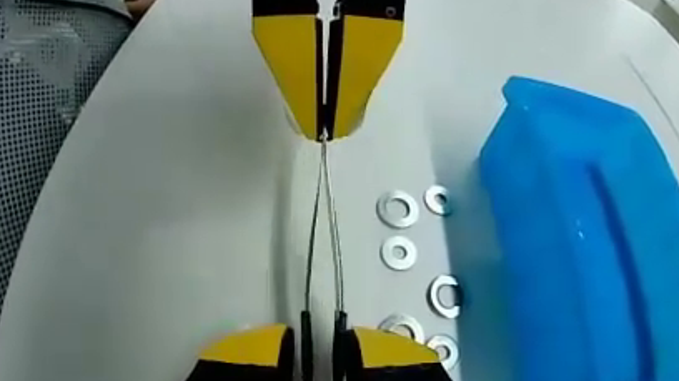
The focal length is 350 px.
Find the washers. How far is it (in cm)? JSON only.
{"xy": [400, 210], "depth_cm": 16.1}
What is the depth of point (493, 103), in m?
0.219
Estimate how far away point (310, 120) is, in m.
0.122
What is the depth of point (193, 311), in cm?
12.3
